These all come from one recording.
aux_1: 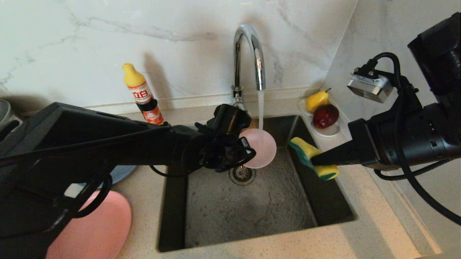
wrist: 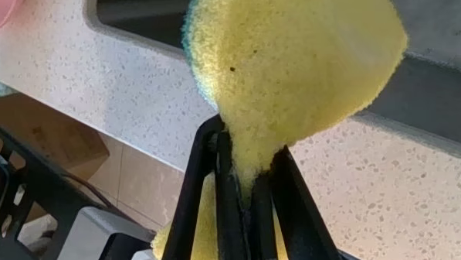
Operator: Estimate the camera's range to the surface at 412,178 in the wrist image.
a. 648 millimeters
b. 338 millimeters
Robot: b
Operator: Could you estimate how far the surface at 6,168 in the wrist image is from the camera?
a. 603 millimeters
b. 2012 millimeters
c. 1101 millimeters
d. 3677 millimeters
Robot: a
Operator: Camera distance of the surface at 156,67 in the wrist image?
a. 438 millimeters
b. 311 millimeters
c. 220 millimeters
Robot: a
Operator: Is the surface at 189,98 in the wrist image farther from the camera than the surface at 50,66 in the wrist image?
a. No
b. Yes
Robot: a
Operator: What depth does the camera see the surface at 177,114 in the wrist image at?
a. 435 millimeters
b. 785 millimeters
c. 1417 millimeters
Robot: a
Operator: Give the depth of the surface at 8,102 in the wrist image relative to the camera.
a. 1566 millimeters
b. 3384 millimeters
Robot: a
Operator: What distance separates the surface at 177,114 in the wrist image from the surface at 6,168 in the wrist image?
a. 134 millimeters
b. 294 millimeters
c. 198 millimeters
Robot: b
